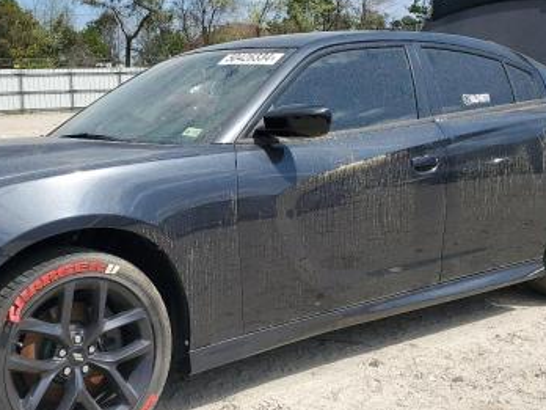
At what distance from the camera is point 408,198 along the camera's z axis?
367cm

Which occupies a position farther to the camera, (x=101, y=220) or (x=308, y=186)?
(x=308, y=186)

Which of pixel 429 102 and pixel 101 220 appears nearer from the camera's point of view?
pixel 101 220

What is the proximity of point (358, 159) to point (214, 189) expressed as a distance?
757mm

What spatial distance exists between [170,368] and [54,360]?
56cm

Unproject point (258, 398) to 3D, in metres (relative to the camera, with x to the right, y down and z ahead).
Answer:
(-0.06, 0.82, 3.35)

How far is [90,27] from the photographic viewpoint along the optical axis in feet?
195

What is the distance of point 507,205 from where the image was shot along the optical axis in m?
4.16

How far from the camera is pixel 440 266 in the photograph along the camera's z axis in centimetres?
388

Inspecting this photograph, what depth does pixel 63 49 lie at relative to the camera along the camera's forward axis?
183 feet

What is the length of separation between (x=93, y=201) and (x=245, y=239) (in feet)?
2.14

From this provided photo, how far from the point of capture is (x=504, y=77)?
448 centimetres

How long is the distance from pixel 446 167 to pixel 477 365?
0.93m

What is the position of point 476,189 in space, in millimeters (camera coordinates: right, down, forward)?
(992, -76, 3981)

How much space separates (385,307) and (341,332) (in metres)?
0.59

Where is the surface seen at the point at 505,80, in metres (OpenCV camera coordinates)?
(1.27, -0.68, 4.48)

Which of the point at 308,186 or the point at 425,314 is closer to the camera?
the point at 308,186

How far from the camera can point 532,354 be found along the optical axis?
3.87m

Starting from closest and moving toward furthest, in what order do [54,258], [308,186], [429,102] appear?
[54,258], [308,186], [429,102]

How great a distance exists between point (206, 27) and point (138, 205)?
52079mm

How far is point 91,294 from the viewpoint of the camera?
280 cm

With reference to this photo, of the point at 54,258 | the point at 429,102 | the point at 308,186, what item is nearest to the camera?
the point at 54,258

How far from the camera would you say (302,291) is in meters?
3.31
